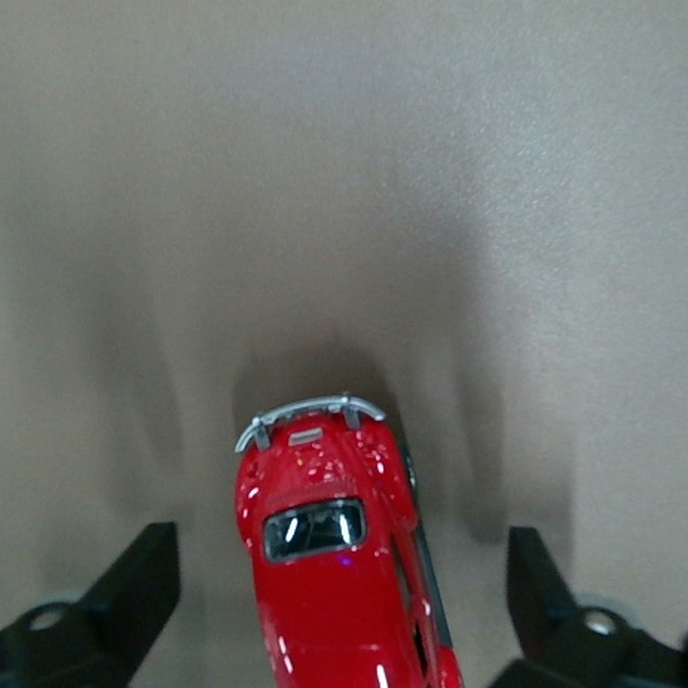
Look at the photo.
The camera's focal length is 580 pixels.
What is the depth value of the toy car at pixel (351, 614)? [inches] Round it.
5
